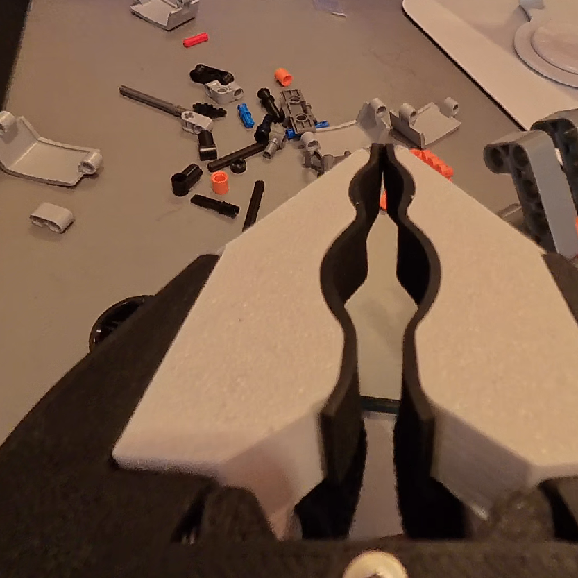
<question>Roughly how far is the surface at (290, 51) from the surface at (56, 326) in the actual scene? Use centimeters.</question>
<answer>21 centimeters</answer>
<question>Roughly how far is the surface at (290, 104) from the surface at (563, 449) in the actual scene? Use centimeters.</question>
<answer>26 centimeters</answer>
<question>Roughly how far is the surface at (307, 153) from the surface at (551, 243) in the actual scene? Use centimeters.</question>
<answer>18 centimeters</answer>
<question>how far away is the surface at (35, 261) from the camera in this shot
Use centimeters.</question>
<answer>25 centimeters</answer>
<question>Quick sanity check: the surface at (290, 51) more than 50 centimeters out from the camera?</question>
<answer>no</answer>
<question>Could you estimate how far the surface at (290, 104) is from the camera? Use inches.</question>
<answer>12 inches</answer>
